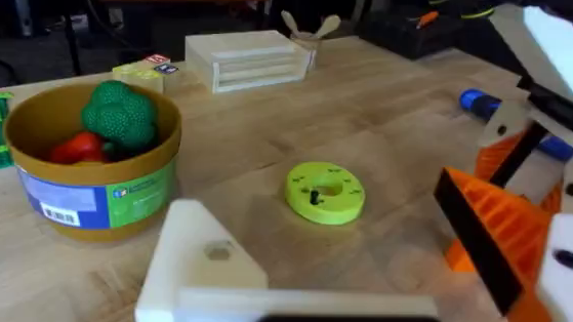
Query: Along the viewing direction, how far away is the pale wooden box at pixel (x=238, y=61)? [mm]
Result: Somewhere near 628 mm.
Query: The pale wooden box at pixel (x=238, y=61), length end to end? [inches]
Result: Roughly 9 in at its longest.
